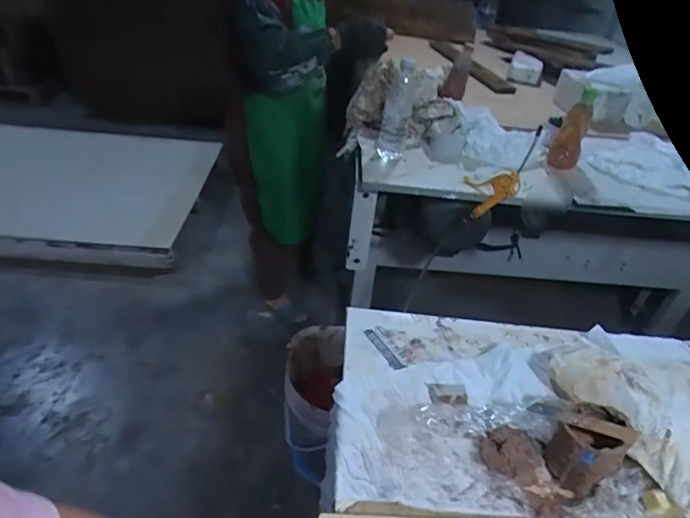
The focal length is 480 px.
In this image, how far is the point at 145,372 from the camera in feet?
5.23

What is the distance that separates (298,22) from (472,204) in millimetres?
606

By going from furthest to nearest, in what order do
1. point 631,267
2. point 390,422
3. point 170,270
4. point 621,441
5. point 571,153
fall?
point 170,270 > point 631,267 > point 571,153 > point 390,422 > point 621,441

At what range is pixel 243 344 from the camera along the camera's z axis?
1.75 m

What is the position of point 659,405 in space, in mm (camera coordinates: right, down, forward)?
(343, 159, 523)

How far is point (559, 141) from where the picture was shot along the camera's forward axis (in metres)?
1.08

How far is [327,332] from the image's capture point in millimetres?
1335

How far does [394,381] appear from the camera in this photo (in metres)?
0.60

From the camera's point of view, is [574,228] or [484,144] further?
[574,228]

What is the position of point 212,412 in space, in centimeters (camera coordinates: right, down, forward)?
(-42.5, 49.3, 154.2)

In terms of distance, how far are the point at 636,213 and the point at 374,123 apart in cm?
61.9

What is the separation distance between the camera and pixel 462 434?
54.5cm

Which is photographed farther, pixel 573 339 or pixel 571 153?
pixel 571 153

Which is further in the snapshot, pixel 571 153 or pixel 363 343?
pixel 571 153

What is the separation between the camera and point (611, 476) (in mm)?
509

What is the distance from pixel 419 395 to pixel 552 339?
9.30 inches

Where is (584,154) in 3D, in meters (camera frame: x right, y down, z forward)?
(0.586, -0.255, 1.174)

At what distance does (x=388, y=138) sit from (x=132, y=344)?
1.13 meters

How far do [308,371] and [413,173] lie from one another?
2.096 ft

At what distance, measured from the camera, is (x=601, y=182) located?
1071 mm

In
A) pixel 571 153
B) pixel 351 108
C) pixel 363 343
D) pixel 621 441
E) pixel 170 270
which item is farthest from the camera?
pixel 170 270

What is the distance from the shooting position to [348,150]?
1.19 meters

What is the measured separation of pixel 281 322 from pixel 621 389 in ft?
4.56
